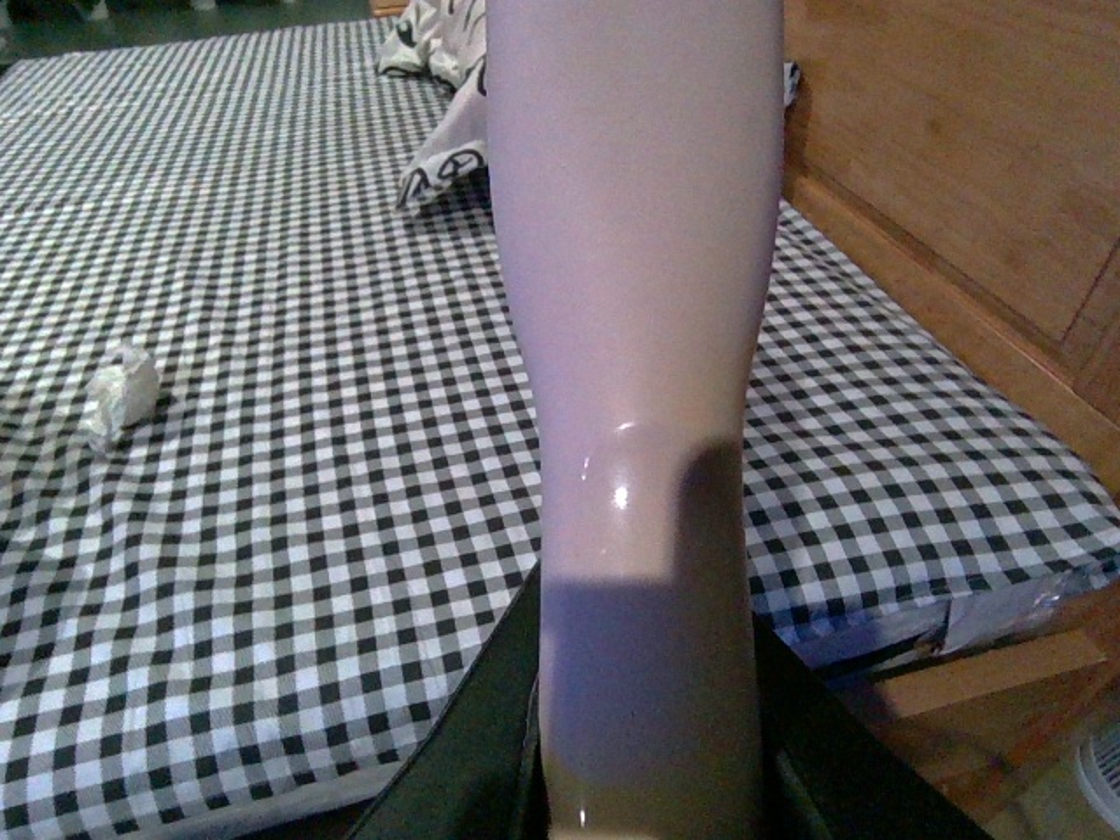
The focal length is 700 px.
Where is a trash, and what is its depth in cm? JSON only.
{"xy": [126, 384], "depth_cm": 49.7}
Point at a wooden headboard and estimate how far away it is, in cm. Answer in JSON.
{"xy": [954, 140], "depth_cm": 53.8}
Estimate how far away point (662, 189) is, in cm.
8.4
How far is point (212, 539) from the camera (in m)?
0.432
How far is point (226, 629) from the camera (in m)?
0.385
